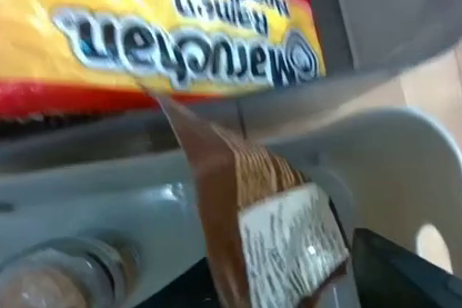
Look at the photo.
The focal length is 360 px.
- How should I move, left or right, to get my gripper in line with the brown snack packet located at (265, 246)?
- Left
